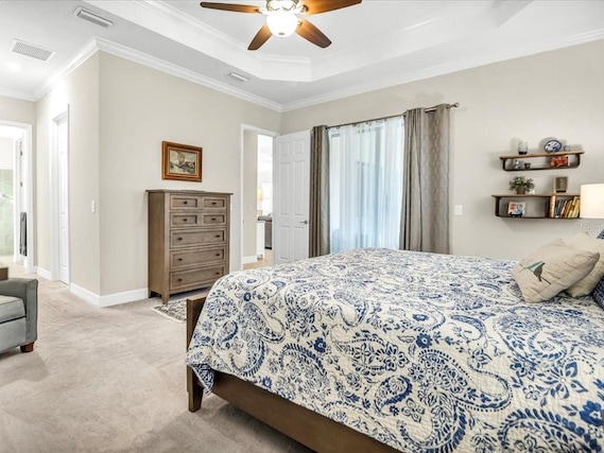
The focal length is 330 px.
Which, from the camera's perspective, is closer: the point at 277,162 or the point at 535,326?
the point at 535,326

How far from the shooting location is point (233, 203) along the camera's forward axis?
4.82m

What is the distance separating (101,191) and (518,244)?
14.4 ft

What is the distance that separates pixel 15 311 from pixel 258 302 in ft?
6.48

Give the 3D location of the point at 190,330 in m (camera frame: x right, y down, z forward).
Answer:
(-0.59, 0.55, 1.74)

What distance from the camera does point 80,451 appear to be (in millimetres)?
1456

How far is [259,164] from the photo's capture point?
38.1 ft

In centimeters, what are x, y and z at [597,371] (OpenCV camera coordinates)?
(77, 38, 91)

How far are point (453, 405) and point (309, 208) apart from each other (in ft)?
13.3

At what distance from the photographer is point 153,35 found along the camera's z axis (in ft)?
10.6

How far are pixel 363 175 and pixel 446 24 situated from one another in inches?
73.0

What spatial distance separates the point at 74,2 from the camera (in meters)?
2.72

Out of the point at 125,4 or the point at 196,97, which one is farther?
the point at 196,97

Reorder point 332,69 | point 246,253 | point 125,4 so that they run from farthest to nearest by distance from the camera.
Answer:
point 246,253 > point 332,69 > point 125,4

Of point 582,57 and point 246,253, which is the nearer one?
point 582,57

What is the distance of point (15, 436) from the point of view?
60.1 inches

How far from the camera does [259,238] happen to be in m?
6.91

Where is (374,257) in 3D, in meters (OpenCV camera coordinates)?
(0.54, 0.23, 2.52)

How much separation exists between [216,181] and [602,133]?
13.8ft

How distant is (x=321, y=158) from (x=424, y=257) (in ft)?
8.75

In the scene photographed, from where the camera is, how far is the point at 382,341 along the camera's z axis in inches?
46.3

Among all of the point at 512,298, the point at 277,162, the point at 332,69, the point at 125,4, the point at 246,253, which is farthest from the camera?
the point at 246,253

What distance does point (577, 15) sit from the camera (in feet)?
9.74
